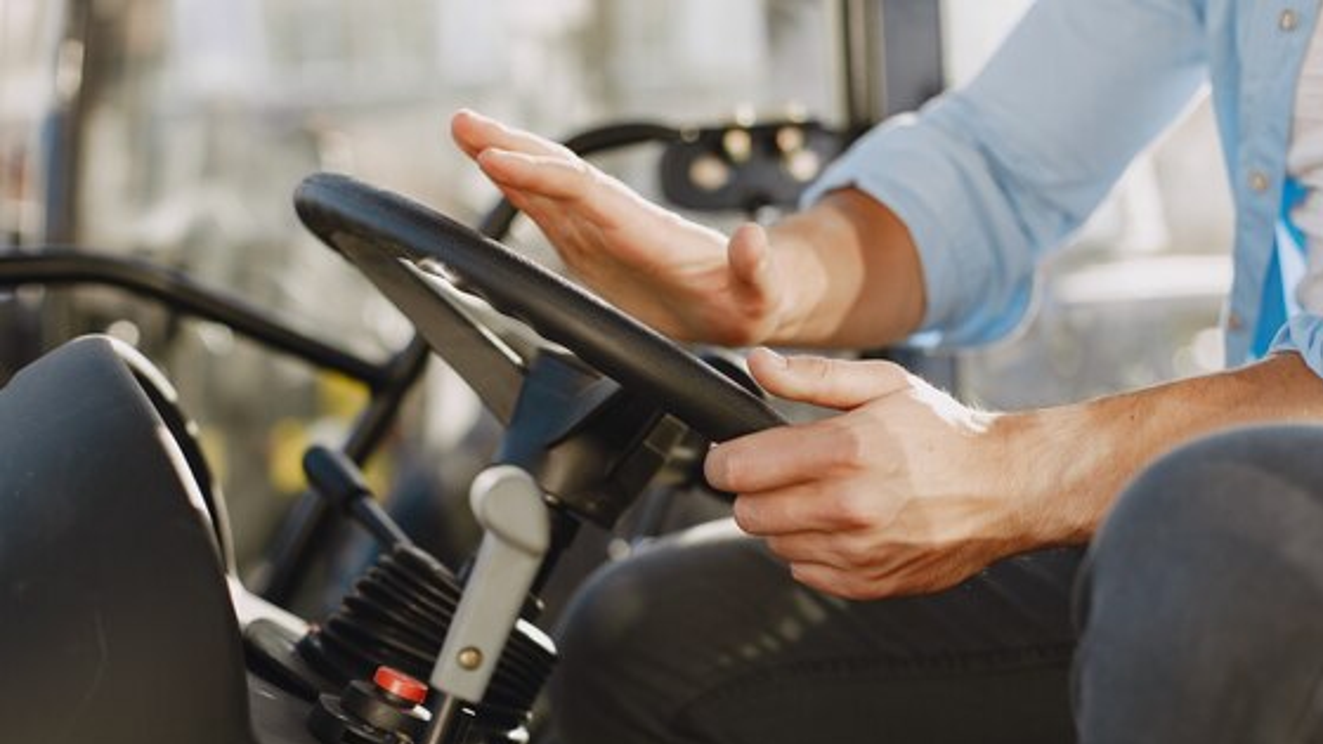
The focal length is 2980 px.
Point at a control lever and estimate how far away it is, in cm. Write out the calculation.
Pixel: (350, 494)
Edge pixels: (308, 449), (407, 544)
Size in pixels = √((407 - 308)² + (544 - 449)²) = 137 px
Physical size ≈ 8.8 cm
Distance from the camera = focal length · physical size / size in pixels = 2980 · 8.8 / 137 = 191.4 cm
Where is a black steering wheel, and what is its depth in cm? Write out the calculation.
Pixel: (520, 298)
Edge pixels: (294, 199), (771, 426)
Size in pixels = √((771 - 294)² + (426 - 199)²) = 528 px
Physical size ≈ 27.9 cm
Distance from the camera = focal length · physical size / size in pixels = 2980 · 27.9 / 528 = 157.5 cm
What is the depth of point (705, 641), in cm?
194.1
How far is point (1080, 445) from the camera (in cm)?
166.3
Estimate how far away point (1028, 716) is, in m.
1.88
